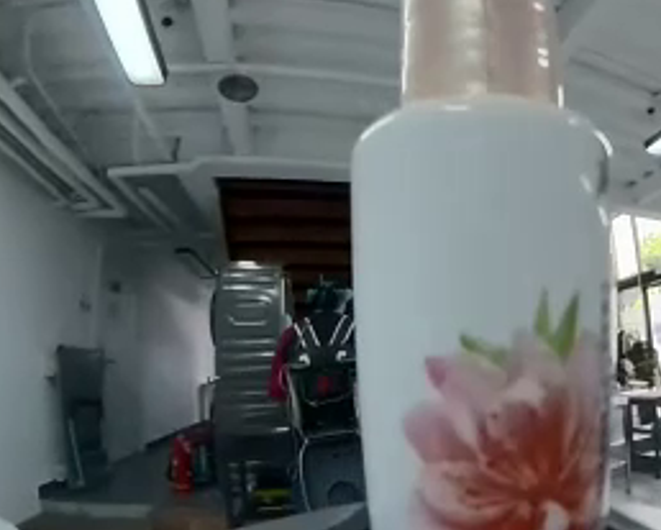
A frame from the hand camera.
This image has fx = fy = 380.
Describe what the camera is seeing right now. A white bottle with a pink flower print and a shiny pale pink cap fills much of the right side, very close to the camera. Behind it is a workshop-like room with a white ceiling, pipes and a bright ceiling light. A ribbed grey object, some dark equipment and a small red cylinder stand further back.
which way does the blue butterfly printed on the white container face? No butterfly, it's a pink flower.
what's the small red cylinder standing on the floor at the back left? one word Extinguisher
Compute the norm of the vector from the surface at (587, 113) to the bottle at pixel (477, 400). From the surface at (587, 113) to the bottle at pixel (477, 400) it is 3.32 m.
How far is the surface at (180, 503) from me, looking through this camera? The image puts the surface at (180, 503) at a depth of 2.77 m.
